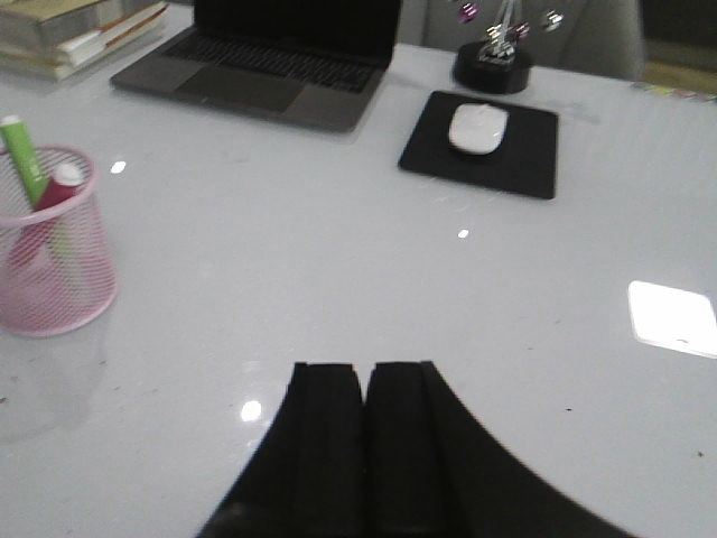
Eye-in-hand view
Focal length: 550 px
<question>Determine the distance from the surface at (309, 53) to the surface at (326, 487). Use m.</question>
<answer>~0.763 m</answer>
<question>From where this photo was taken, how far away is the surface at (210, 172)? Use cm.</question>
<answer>~54.9 cm</answer>
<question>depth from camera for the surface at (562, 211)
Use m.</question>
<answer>~0.543 m</answer>
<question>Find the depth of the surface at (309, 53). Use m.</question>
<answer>~0.772 m</answer>
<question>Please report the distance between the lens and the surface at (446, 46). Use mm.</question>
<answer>~973 mm</answer>
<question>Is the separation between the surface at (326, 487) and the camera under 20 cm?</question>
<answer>Yes</answer>
